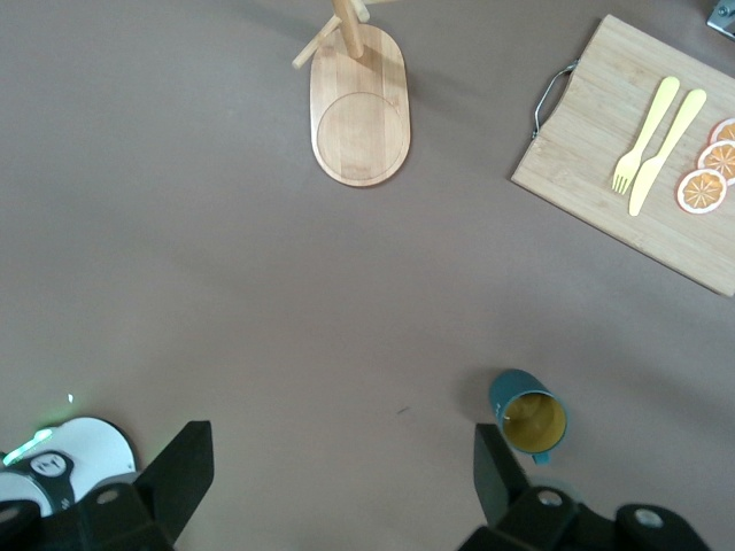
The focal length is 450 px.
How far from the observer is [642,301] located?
24.01 inches

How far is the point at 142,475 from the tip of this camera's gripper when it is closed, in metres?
0.070

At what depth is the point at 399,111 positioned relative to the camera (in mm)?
607

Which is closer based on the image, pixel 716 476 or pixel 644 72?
pixel 644 72

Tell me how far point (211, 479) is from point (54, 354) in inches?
27.54

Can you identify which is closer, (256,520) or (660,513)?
(660,513)

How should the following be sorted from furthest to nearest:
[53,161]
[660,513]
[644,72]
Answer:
[53,161] → [644,72] → [660,513]

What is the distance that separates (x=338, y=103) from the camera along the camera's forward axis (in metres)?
0.614

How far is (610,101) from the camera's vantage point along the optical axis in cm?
57.7

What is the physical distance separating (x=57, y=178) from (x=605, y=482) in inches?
36.48

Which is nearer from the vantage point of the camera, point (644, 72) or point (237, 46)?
point (644, 72)

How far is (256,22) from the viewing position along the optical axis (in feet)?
2.049

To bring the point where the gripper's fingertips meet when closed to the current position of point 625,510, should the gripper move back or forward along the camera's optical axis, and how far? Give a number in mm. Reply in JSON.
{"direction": "back", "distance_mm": 63}

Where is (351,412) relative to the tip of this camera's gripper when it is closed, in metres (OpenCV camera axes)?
(-0.018, 0.133, 0.494)

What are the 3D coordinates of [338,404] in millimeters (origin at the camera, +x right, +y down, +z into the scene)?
(-49, 184, 659)

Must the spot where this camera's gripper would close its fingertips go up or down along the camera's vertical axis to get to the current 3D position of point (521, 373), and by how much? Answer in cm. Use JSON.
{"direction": "down", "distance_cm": 6.7}

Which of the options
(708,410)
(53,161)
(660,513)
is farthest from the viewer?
(53,161)

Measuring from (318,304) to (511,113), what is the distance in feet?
1.243

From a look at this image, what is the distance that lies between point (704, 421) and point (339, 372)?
1.697 ft

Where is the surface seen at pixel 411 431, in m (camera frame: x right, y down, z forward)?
(0.060, 0.221, 0.653)

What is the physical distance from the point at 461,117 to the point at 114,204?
52.4 cm

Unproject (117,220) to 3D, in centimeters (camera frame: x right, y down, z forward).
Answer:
(-38.1, -9.0, 66.6)

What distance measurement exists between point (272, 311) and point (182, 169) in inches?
9.76

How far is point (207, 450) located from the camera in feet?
0.484

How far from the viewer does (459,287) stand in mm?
630

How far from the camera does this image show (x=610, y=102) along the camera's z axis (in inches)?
22.72

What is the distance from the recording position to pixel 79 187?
666 mm
